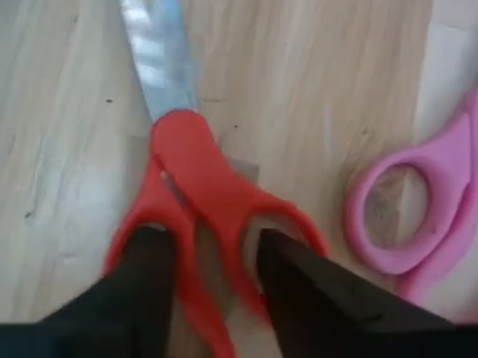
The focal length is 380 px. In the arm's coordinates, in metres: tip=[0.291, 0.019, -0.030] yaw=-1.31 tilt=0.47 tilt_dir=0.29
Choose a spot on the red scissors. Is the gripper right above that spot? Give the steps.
Red scissors: at (193, 190)
Going straight down, the gripper lands at: (222, 246)
Gap right in the picture ≈ -0.009 m
Gap up in the picture ≈ 0.015 m
Picture right, in the arm's axes = (cos(yaw), sin(yaw)) = (cos(-1.31), sin(-1.31)) = (0.258, -0.966)
Picture up, in the arm's axes = (-sin(yaw), cos(yaw)) = (0.966, 0.258)
Move = gap right × picture right + gap up × picture up = -0.009 × (0.258, -0.966) + 0.015 × (0.966, 0.258) = (0.012, 0.013) m
Target = tip + move = (0.291, 0.019) + (0.012, 0.013) = (0.303, 0.032) m
Distance to move = √(0.012² + 0.013²) = 0.018 m
Lined up (within 0.02 m)? 0.018 < 0.02, so yes
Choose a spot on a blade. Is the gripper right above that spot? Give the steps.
Blade: at (150, 1)
Going straight down, the gripper lands at: (222, 246)
Gap right in the picture ≈ -0.019 m
Gap up in the picture ≈ 0.061 m
Picture right, in the arm's axes = (cos(yaw), sin(yaw)) = (cos(-1.31), sin(-1.31)) = (0.258, -0.966)
Picture up, in the arm's axes = (-sin(yaw), cos(yaw)) = (0.966, 0.258)
Move = gap right × picture right + gap up × picture up = -0.019 × (0.258, -0.966) + 0.061 × (0.966, 0.258) = (0.054, 0.034) m
Target = tip + move = (0.291, 0.019) + (0.054, 0.034) = (0.345, 0.053) m
Distance to move = √(0.054² + 0.034²) = 0.064 m
Lined up (within 0.02 m)? 0.064 ≥ 0.02, so no
